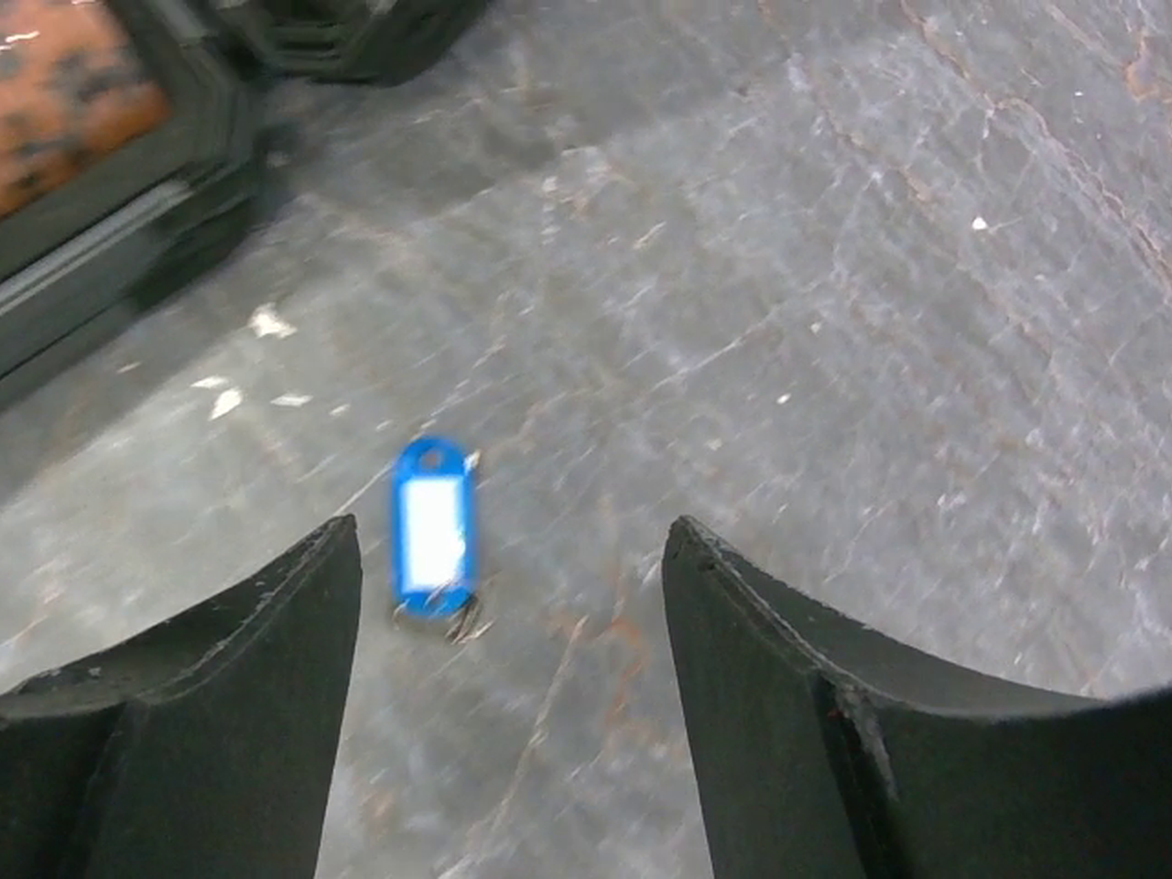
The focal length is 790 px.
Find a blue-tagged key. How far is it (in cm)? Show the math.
Pixel: (433, 533)
Edge pixels: (434, 436), (434, 619)
Apparent size = 619 - 436 = 183 px
Actual size ≈ 5.1 cm
Depth = focal length * actual size / apparent size = 790 * 5.1 / 183 = 22.0 cm
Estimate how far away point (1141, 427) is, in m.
0.272
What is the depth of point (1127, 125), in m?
0.280
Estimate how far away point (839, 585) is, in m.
0.245
